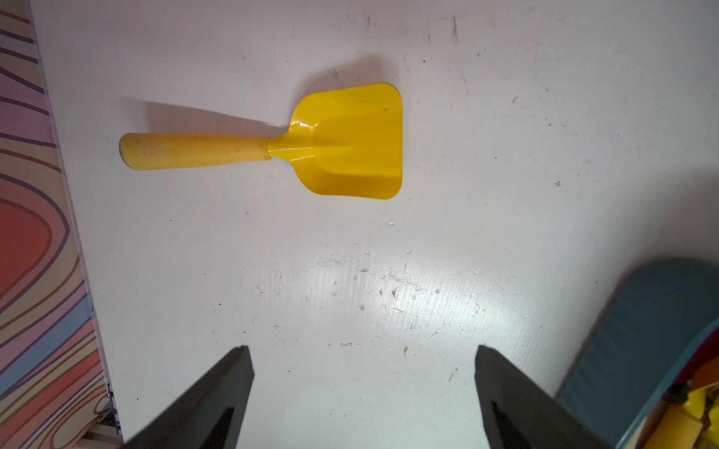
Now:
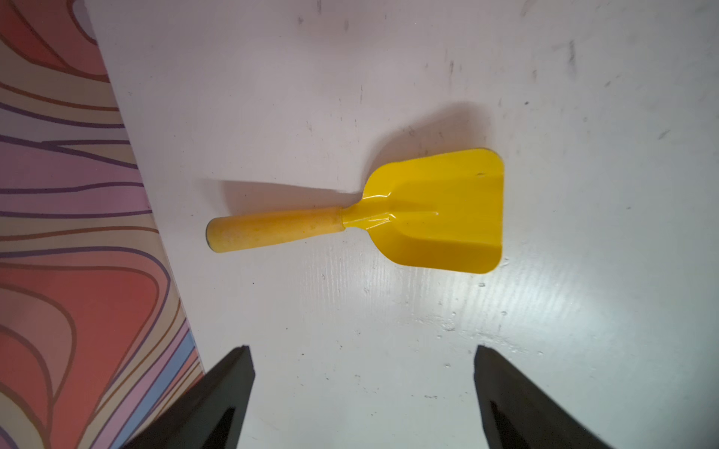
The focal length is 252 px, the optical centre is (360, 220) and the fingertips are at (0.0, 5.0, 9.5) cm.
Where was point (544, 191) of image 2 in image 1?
[437, 138]
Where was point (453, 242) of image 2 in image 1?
[365, 176]
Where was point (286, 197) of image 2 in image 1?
[214, 124]
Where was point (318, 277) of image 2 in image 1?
[242, 213]
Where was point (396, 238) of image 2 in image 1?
[318, 172]
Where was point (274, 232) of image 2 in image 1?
[196, 150]
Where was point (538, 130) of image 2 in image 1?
[432, 85]
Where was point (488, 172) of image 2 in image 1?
[391, 107]
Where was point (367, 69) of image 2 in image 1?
[299, 11]
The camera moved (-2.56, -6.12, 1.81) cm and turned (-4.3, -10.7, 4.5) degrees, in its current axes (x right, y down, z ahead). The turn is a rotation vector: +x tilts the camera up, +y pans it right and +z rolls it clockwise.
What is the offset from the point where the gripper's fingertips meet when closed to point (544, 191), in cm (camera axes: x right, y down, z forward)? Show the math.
In image 1: (437, 138)
Lens distortion: small
With the camera's turn undone = (437, 138) rotated by (4.3, 10.7, -4.5) degrees = (487, 101)
Shift in y = 101 − 191 = -90 px
Pixels from centre = 101 − 220 = -119 px
Depth = (focal length × move down − pixels from centre × move ahead) / shift = (252 × (-6.12) − (-119) × 1.81) / (-90) = (-1542.24 − (-215.39)) / (-90) = -1326.85 / (-90) = 14.7 cm
Right of the camera = (x − centre x) × depth / focal length = (544 − 360) × 14.7 / 252 = 10.7 cm
Down from the camera = (y − centre y) × depth / focal length = (191 − 220) × 14.7 / 252 = -1.7 cm
Offset = (right, down, depth) − fingertips = (10.7, -1.7, 14.7) − (0.0, 5.0, 9.5) = (10.7, -6.7, 5.2) cm
Between the fingers? no
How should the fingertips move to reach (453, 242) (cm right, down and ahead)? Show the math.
In image 1: (365, 176)
Lens distortion: small
With the camera's turn undone = (365, 176) rotated by (4.3, 10.7, -4.5) degrees = (409, 153)
Shift in y = 153 − 242 = -89 px
Pixels from centre = 153 − 220 = -67 px
Depth = (focal length × move down − pixels from centre × move ahead) / shift = (252 × (-6.12) − (-67) × 1.81) / (-89) = (-1542.24 − (-121.27)) / (-89) = -1420.97 / (-89) = 16.0 cm
Right of the camera = (x − centre x) × depth / focal length = (453 − 360) × 16.0 / 252 = 5.9 cm
Down from the camera = (y − centre y) × depth / focal length = (242 − 220) × 16.0 / 252 = 1.4 cm
Offset = (right, down, depth) − fingertips = (5.9, 1.4, 16.0) − (0.0, 5.0, 9.5) = (5.9, -3.6, 6.5) cm
Between the fingers? no
